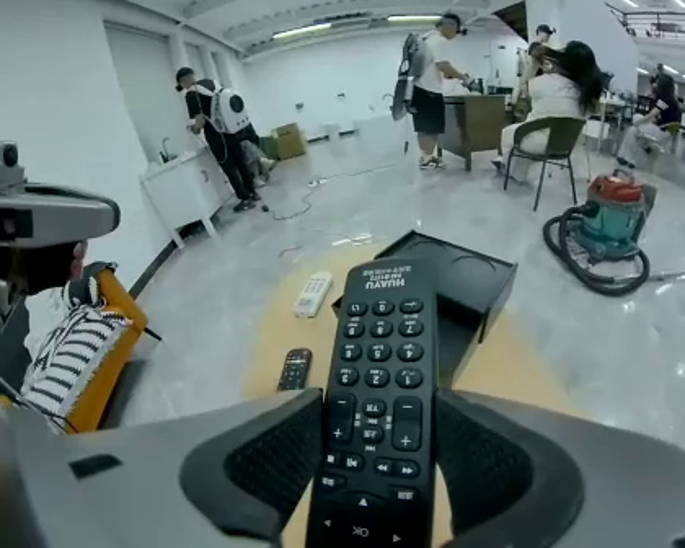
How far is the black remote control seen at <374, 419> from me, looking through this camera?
Maybe 9.2 cm.
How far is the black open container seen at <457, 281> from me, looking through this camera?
Maybe 39.8 cm.
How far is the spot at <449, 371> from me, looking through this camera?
Maybe 30.1 cm.
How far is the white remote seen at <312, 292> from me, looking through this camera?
Maybe 54.5 cm.
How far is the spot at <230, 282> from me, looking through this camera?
Maybe 159.9 cm.
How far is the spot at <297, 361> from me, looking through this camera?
Maybe 41.9 cm.
